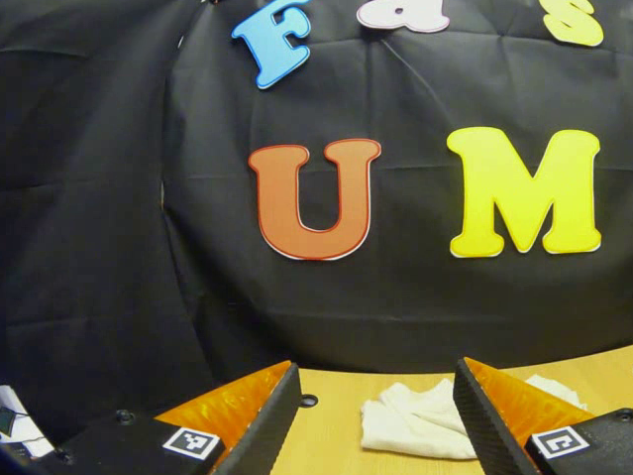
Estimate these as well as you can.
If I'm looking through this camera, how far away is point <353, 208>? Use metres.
0.453
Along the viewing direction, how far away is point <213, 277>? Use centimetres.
52.2
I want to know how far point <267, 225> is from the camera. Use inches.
19.1
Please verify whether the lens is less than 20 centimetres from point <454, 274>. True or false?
False
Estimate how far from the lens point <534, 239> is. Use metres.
0.363
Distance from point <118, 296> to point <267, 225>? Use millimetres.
278
